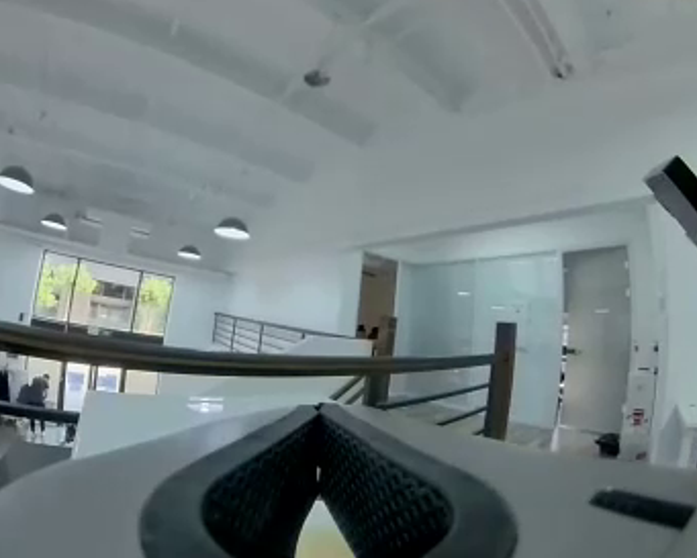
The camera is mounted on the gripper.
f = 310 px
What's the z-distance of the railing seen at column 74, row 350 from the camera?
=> 0.77 meters
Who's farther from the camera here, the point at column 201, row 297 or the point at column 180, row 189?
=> the point at column 201, row 297
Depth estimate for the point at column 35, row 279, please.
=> 5.19 meters
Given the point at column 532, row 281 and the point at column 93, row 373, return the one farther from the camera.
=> the point at column 93, row 373
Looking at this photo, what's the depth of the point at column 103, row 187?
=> 5.30 meters
